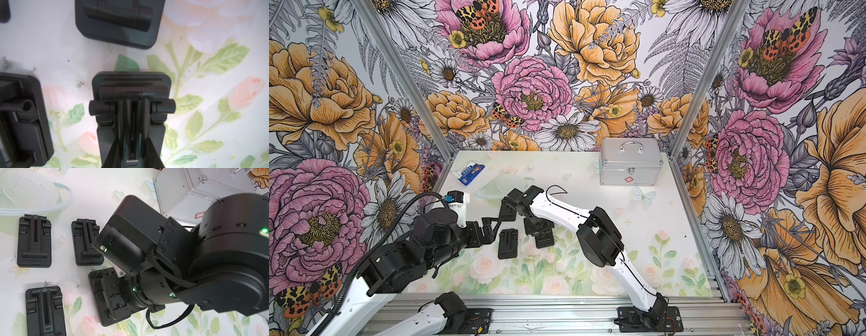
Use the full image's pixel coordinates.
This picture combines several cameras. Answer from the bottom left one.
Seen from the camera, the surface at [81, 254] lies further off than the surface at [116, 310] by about 121 mm.
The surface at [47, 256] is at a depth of 331 mm.
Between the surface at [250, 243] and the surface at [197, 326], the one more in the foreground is the surface at [250, 243].
